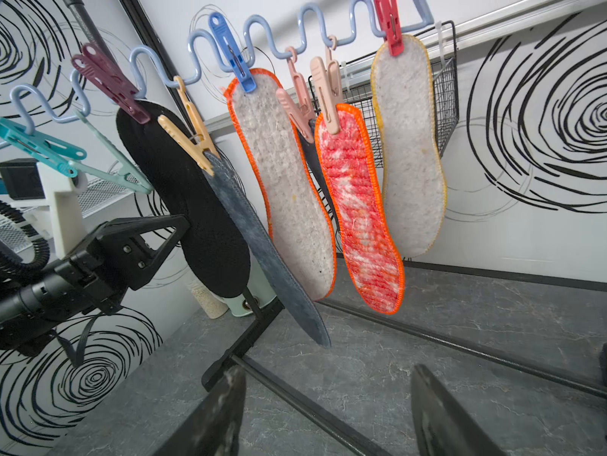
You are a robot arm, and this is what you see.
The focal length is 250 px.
To land the fingertips on the maroon peg near (108,76), translate the gripper 17 cm to the left, 10 cm up and 16 cm forward.
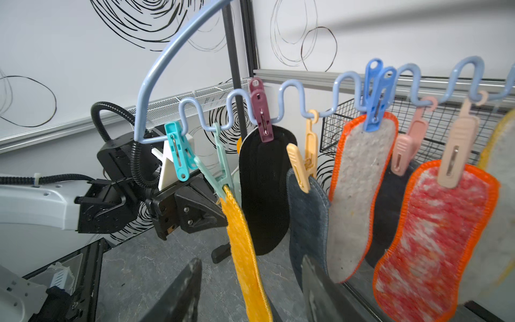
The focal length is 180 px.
To land the fingertips on the empty teal peg near (177,150), translate the gripper 8 cm to the left, 1 cm up and 11 cm forward.
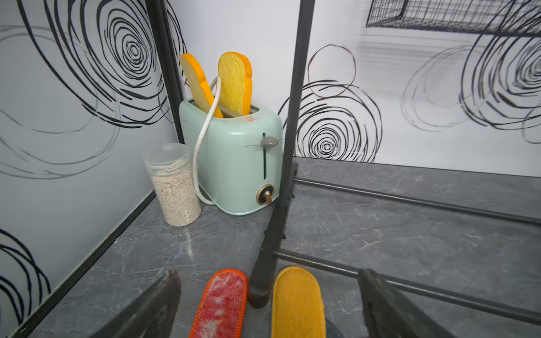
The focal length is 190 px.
To land the fingertips on the orange insole near (297,304), translate the gripper 4 cm to the right, 15 cm down and 8 cm forward.
